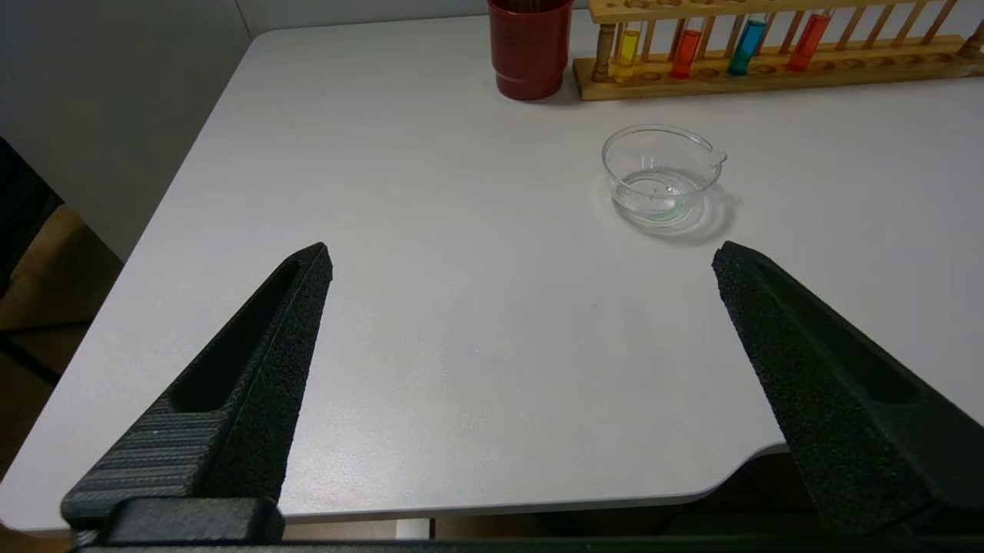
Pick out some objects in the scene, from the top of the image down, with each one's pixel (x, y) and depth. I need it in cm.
1. test tube: [753, 31], 46.0 cm
2. dark red cup: [530, 38], 45.3 cm
3. test tube: [809, 40], 46.7 cm
4. test tube: [689, 41], 46.9 cm
5. wooden test tube rack: [875, 46], 50.1 cm
6. test tube: [623, 71], 48.8 cm
7. clear glass bowl: [656, 174], 41.2 cm

